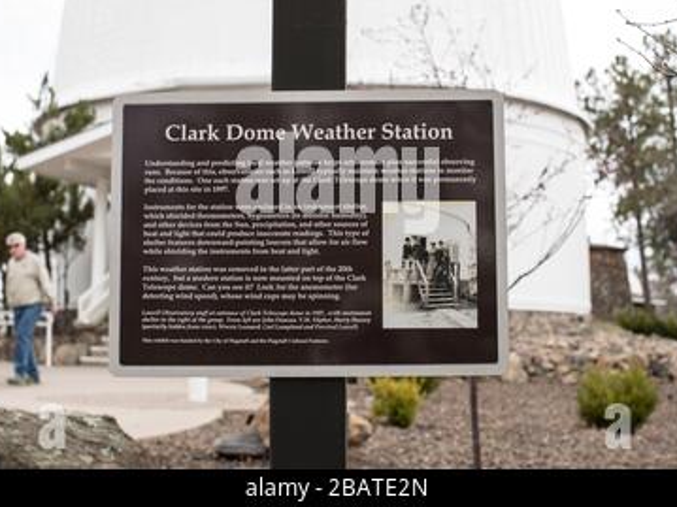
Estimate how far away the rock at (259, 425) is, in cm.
808.6
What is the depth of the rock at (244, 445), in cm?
788.3
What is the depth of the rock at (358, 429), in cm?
826.6
